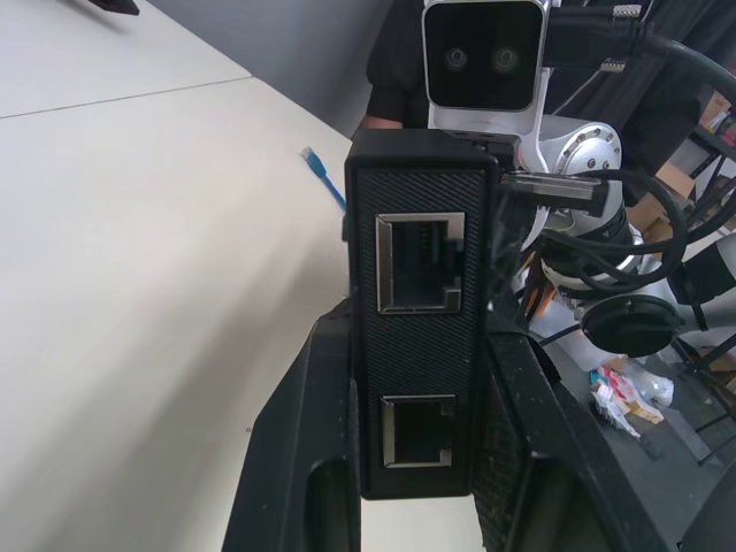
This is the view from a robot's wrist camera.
Q: Is the separation between point (370, 229) and the camera under 4cm? (yes/no)
A: No
Q: Is the separation between point (422, 418) and the camera under 4cm? (yes/no)
A: No
Q: Is the separation between point (41, 357) and the camera under 43cm? (yes/no)
A: Yes
Q: Is the separation between point (504, 113) and the camera under 10cm? (yes/no)
A: No
Q: Is the separation between point (259, 319) and the camera under 45cm? (yes/no)
A: Yes
Q: Is the separation between point (368, 232) and the camera under 3cm? (yes/no)
A: No
Q: Report the depth value at point (478, 455).
A: 7.5cm
